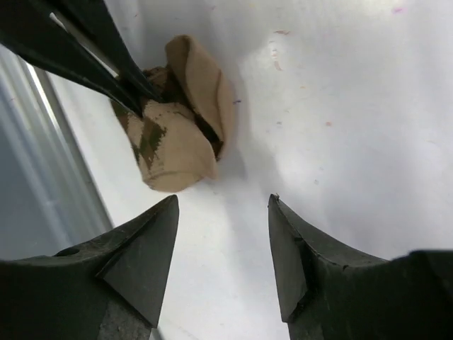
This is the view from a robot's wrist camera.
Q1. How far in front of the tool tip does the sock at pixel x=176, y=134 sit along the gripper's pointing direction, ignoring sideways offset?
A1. 0.03 metres

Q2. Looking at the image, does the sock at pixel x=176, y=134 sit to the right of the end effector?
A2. no

